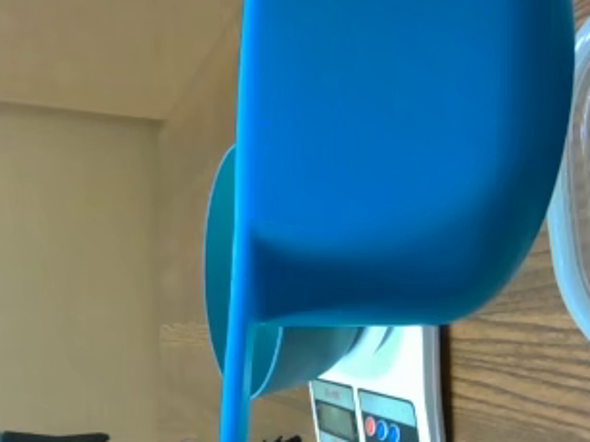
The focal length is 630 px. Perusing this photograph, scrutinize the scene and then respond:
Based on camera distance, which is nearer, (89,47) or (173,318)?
(89,47)

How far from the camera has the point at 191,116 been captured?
996 mm

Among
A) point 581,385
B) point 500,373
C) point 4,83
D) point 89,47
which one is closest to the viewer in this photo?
point 581,385

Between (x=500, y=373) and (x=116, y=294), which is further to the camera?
(x=116, y=294)

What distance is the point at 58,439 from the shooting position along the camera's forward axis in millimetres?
456

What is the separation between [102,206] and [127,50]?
0.38 m

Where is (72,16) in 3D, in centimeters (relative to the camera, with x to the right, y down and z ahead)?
(-28.8, -26.4, 79.6)

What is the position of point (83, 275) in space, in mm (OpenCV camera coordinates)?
(-399, 103, 1141)

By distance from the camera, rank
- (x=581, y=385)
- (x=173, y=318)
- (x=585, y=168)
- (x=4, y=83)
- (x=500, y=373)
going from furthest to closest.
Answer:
1. (x=173, y=318)
2. (x=4, y=83)
3. (x=500, y=373)
4. (x=581, y=385)
5. (x=585, y=168)

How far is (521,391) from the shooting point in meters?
0.32

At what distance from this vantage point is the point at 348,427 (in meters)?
0.44

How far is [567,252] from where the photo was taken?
0.665 feet

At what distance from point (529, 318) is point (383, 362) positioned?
10.5 cm

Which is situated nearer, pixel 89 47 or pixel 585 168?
pixel 585 168

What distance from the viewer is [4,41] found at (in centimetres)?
83.7

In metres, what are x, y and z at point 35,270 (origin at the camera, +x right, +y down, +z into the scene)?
(-0.476, 0.090, 1.102)

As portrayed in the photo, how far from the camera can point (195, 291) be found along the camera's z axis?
93.3 centimetres

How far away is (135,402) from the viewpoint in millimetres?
1151

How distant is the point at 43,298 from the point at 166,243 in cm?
24.7

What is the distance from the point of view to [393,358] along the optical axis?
0.38 metres

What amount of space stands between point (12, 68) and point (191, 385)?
0.55 metres

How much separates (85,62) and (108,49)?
0.06 metres

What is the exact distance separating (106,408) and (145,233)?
34.2 cm
